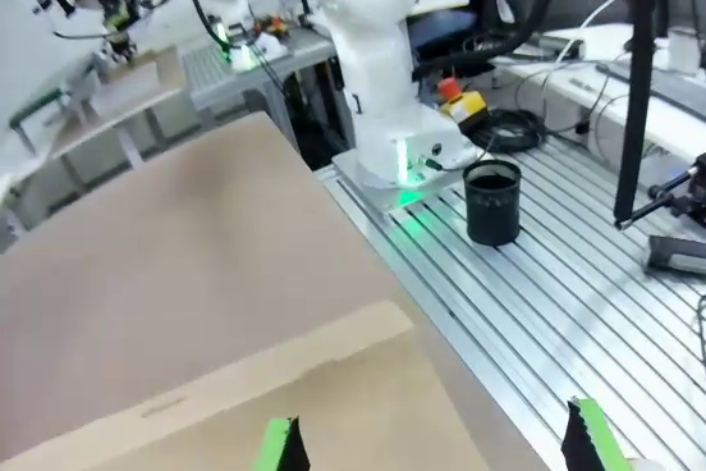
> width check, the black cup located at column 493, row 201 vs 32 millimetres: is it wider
yep
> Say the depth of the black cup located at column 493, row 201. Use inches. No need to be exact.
24 inches
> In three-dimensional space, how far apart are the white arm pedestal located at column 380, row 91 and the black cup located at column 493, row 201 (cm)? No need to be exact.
25 centimetres
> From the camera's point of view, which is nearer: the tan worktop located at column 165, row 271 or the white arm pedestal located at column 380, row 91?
the tan worktop
